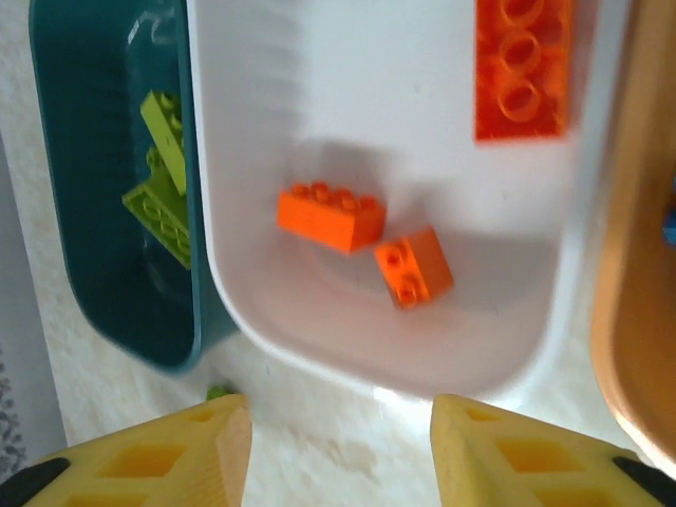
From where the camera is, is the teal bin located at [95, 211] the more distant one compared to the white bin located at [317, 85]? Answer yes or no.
Yes.
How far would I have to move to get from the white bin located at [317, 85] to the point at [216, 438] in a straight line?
19.7 centimeters.
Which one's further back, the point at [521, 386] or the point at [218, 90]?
The point at [218, 90].
